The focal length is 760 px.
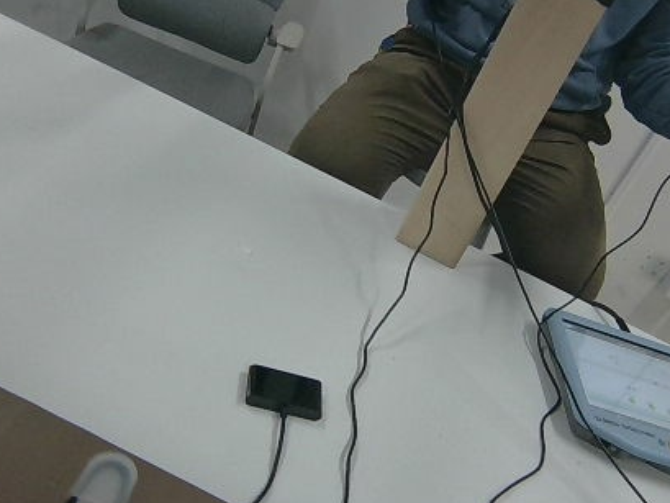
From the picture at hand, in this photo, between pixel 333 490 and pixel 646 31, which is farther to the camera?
pixel 646 31

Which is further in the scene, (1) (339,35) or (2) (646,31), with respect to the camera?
(1) (339,35)

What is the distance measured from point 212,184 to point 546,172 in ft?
1.924

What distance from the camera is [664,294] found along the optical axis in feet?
7.720

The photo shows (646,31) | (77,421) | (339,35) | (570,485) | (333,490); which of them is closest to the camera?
(77,421)

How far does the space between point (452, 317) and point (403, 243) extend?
0.487 feet

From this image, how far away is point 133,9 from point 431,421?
1629 mm

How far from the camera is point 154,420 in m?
0.657

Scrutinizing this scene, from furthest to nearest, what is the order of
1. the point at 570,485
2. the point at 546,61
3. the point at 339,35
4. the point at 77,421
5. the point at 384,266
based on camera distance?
the point at 339,35 → the point at 384,266 → the point at 546,61 → the point at 570,485 → the point at 77,421

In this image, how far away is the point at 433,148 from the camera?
1.303 meters

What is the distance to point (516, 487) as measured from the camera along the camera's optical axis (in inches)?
29.70

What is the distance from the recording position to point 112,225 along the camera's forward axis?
0.847 meters

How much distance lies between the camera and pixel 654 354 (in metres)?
1.008

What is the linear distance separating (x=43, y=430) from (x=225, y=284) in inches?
14.51

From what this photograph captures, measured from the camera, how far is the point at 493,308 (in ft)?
3.296

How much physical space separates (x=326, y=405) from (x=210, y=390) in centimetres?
11.6

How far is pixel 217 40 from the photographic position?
206.5 cm

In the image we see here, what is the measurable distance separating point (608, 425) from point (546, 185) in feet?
1.681

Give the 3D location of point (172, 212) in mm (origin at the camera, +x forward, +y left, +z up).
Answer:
(910, 192, 47)

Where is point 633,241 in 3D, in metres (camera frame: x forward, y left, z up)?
(2.353, -0.938, 0.031)

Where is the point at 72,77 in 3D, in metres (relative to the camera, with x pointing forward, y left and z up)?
(1.085, 0.369, 0.245)

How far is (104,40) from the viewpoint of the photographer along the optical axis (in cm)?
196.4
